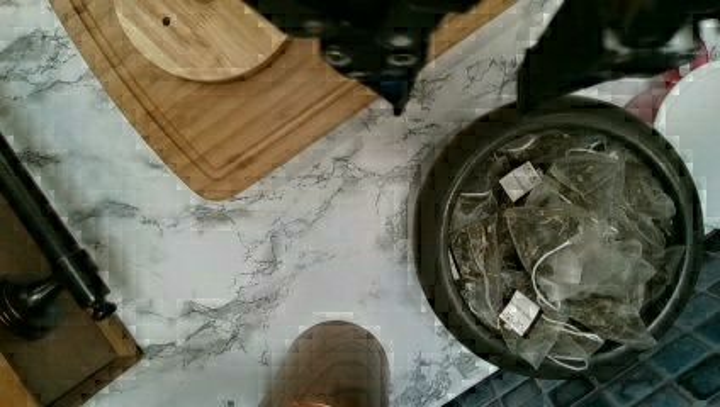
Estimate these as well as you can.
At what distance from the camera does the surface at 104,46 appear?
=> Approximately 16.4 inches.
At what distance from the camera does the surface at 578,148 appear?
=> Approximately 11.0 inches.
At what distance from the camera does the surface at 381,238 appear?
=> Approximately 17.1 inches.
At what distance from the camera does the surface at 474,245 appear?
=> Approximately 11.3 inches.
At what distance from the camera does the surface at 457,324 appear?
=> Approximately 11.7 inches.
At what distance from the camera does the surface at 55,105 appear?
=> Approximately 17.3 inches.
